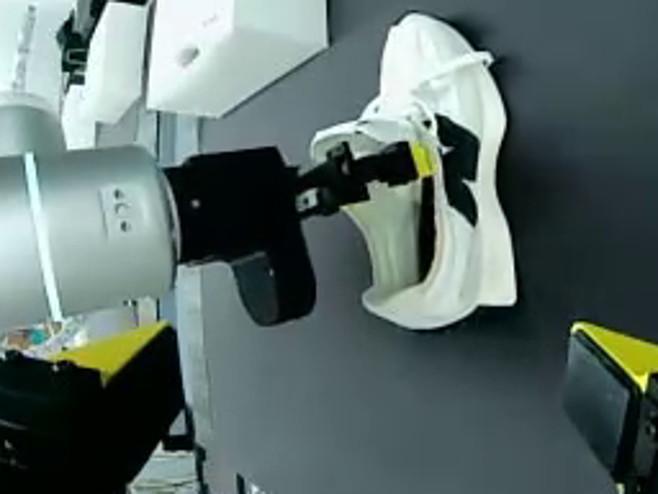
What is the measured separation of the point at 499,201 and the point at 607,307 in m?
0.136

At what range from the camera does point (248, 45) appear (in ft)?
2.139

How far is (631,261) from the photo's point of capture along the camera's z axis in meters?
0.351

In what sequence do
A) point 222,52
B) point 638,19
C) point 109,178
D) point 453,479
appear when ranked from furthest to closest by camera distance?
point 222,52, point 453,479, point 638,19, point 109,178

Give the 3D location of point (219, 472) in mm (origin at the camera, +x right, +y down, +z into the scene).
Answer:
(-437, 905, 1990)

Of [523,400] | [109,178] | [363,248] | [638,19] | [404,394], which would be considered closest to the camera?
[109,178]

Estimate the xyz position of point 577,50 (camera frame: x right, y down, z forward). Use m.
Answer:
(0.197, -0.151, 0.375)

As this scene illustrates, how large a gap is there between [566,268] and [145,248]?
30.8cm

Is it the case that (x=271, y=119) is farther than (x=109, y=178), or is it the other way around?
(x=271, y=119)

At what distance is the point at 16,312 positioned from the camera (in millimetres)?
260

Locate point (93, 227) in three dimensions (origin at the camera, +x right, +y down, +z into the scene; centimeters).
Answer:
(-12.4, -0.6, 26.8)

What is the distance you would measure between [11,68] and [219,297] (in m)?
4.334

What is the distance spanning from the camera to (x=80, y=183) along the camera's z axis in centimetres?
26.9

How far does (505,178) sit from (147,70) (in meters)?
1.455

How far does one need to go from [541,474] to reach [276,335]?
18.35 inches

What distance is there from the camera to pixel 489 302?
44.3 centimetres

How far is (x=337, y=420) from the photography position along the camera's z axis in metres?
0.674

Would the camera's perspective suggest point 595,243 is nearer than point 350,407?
Yes

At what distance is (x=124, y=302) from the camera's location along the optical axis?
0.301 meters

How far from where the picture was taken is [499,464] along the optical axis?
45.7 cm

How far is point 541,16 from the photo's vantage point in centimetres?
40.0

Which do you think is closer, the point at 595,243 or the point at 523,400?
the point at 595,243

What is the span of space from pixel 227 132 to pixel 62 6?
14.674 feet
